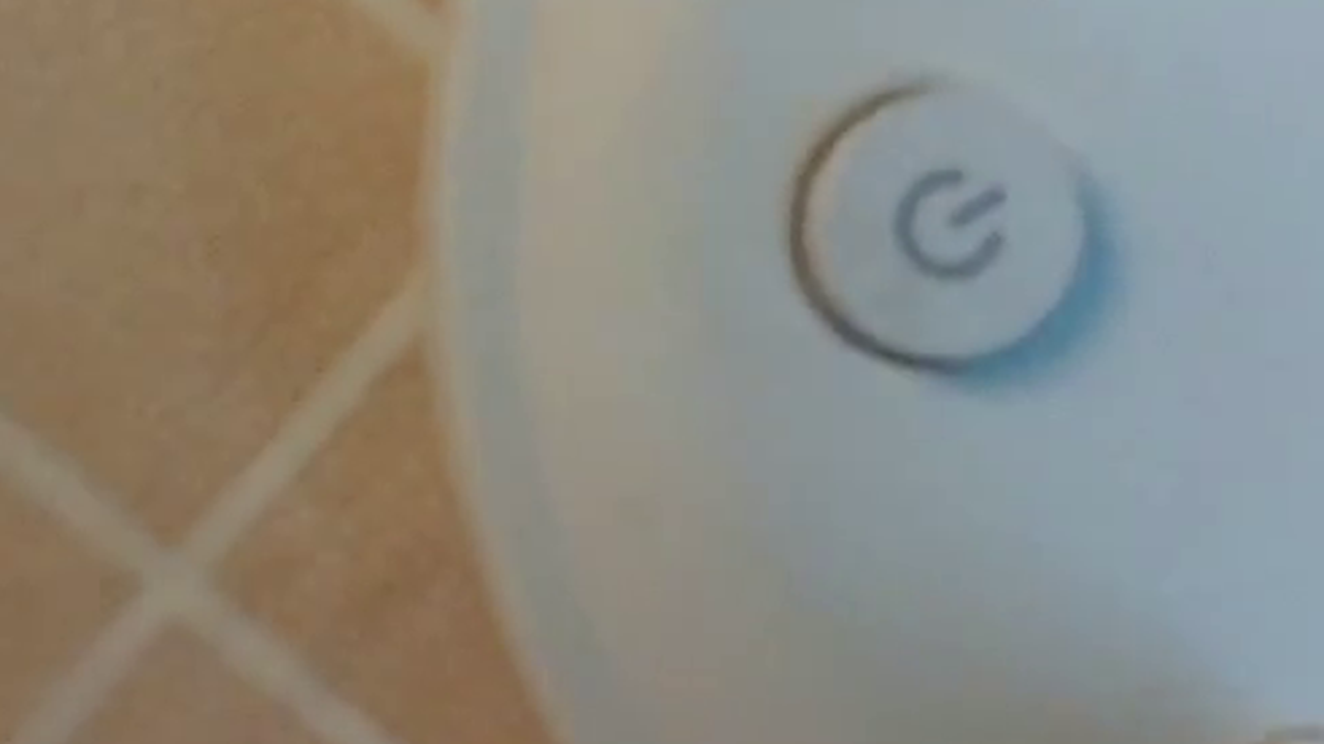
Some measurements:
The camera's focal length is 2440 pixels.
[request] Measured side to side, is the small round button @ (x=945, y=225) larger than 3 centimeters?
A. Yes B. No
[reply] B
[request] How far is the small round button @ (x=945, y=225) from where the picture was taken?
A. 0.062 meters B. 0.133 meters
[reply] B
